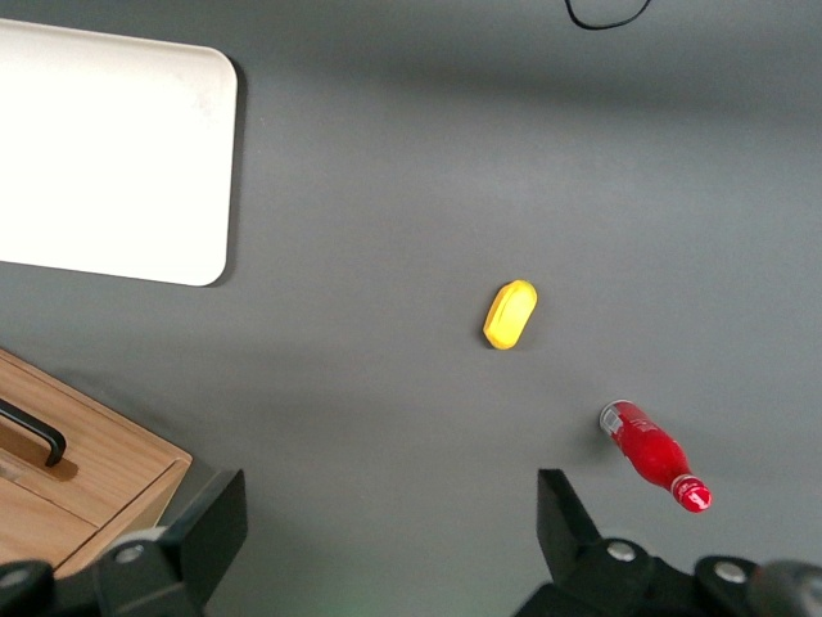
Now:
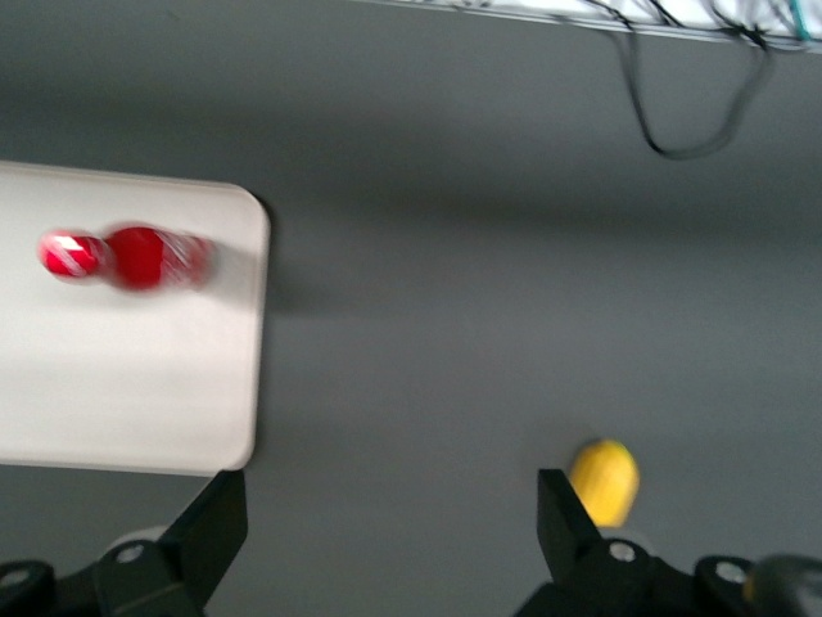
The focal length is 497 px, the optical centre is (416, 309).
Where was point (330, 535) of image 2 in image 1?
[288, 346]
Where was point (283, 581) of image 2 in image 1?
[250, 380]
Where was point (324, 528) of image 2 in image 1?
[283, 340]
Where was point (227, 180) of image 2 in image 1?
[207, 45]
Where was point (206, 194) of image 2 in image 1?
[188, 56]
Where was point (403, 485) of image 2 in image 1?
[347, 309]
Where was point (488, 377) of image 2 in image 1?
[420, 223]
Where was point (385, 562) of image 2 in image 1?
[331, 372]
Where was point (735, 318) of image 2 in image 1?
[644, 184]
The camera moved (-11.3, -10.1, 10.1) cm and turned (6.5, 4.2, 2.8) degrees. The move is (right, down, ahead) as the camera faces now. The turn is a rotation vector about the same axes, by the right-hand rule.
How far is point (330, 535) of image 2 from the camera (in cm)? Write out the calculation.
In image 1: (288, 346)
Lens distortion: small
With the camera's turn undone = (288, 346) rotated by (-6.5, -4.2, -2.8) degrees = (249, 412)
Disparity in y = 412 - 535 = -123 px
Pixels from centre = 412 - 309 = 103 px
Depth = (focal length * move down - pixels from centre * move ahead) / disparity = (497 * (-10.1) - 103 * 10.1) / (-123) = (-5019.7 - 1040.3) / (-123) = -6060 / (-123) = 49.3 cm
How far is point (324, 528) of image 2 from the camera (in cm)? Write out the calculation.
In image 1: (283, 340)
Lens distortion: small
With the camera's turn undone = (283, 340) rotated by (-6.5, -4.2, -2.8) degrees = (244, 406)
Disparity in y = 406 - 528 = -122 px
Pixels from centre = 406 - 309 = 97 px
Depth = (focal length * move down - pixels from centre * move ahead) / disparity = (497 * (-10.1) - 97 * 10.1) / (-122) = (-5019.7 - 979.7) / (-122) = -5999.4 / (-122) = 49.2 cm
